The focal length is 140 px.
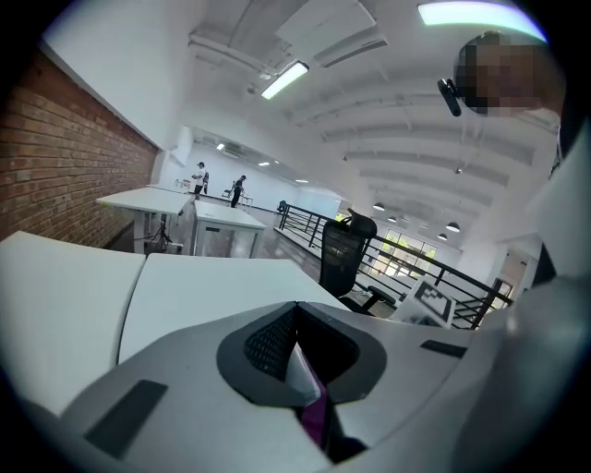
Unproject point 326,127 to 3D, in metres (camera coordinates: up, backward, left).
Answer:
(3.009, -3.260, -0.899)

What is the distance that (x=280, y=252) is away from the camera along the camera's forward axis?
2938 mm

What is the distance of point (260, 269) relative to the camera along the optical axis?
53.7 cm

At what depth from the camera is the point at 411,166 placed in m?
3.27

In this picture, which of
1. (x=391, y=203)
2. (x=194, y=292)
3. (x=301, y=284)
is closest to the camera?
(x=194, y=292)

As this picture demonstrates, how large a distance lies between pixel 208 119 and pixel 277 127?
5.738ft

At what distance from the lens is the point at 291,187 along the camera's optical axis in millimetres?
5442

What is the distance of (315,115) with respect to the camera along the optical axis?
9.358 feet

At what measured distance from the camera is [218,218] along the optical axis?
990 mm

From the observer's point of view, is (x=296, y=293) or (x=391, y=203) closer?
(x=296, y=293)

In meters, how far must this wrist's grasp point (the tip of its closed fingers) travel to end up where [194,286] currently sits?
0.35

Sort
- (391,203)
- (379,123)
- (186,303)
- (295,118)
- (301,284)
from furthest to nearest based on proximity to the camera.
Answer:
(391,203)
(295,118)
(379,123)
(301,284)
(186,303)

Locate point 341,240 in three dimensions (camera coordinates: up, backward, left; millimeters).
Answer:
(-38, -904, -315)

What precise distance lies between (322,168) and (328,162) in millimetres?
339

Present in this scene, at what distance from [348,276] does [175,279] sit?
3.455 feet

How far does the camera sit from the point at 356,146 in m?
3.69

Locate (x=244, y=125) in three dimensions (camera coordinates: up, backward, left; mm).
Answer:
(2638, -2731, 1193)

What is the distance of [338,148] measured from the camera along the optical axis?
13.741ft

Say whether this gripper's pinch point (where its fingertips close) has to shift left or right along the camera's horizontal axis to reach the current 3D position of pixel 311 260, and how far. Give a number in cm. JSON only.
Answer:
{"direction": "right", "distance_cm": 39.6}

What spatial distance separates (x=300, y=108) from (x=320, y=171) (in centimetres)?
208.0

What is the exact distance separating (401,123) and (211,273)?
3927 mm

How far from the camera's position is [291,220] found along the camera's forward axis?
15.370 feet

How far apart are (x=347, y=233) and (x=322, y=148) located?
4.32 m

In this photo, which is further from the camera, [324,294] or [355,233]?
[355,233]

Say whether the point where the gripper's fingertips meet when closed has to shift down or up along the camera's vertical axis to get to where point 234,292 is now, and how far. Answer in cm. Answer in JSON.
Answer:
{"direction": "down", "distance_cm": 11.0}

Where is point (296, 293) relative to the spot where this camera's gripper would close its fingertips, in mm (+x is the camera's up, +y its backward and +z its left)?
(-152, -358, -2)

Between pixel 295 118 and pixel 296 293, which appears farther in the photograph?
pixel 295 118
